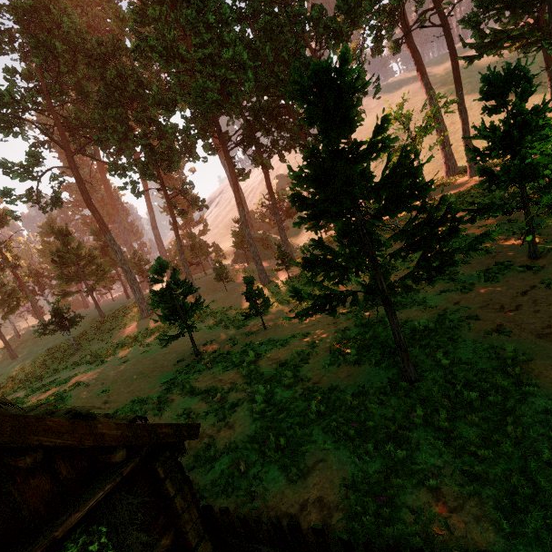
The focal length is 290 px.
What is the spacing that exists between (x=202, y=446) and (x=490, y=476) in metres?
7.92

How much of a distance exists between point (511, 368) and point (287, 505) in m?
6.48

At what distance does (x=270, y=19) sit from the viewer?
25169 mm

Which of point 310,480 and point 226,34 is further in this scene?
point 226,34

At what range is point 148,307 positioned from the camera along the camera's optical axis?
30.5m

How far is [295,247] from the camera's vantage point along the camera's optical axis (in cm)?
4121

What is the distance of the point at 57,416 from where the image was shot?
13.3 ft

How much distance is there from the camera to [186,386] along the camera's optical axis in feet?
44.3

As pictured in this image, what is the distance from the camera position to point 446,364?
27.1 ft

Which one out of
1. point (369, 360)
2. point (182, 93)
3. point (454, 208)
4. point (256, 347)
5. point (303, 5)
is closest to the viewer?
point (454, 208)

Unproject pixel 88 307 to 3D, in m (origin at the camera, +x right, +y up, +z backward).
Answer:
(-33.12, -5.63, -51.62)

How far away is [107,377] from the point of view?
17810 millimetres

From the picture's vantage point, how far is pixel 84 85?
91.8ft

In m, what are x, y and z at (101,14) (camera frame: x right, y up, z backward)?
(-22.85, 34.10, -38.86)

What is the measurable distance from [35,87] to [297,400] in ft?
115

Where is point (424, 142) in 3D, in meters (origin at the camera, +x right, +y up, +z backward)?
(22.41, 19.98, -43.94)

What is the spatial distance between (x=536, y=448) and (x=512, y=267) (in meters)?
10.9

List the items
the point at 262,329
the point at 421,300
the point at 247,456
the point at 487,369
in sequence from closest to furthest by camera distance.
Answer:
the point at 487,369, the point at 247,456, the point at 421,300, the point at 262,329

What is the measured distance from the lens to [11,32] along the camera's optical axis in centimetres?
2655

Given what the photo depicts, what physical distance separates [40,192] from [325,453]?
110ft

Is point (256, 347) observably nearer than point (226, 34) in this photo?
Yes

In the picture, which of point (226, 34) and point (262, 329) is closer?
point (262, 329)

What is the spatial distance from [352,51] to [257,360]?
3607cm
